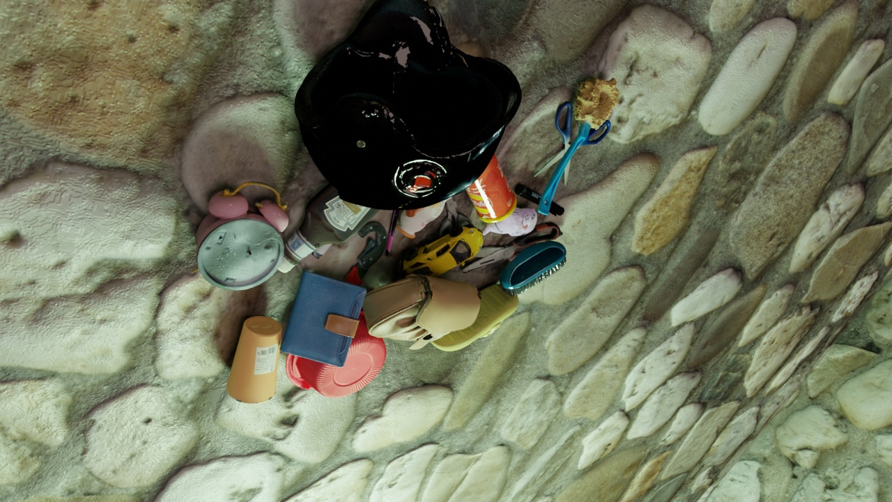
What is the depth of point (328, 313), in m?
0.98
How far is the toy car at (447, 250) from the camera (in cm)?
108.8
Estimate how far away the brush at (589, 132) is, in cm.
108.4
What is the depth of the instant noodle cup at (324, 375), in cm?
109.0
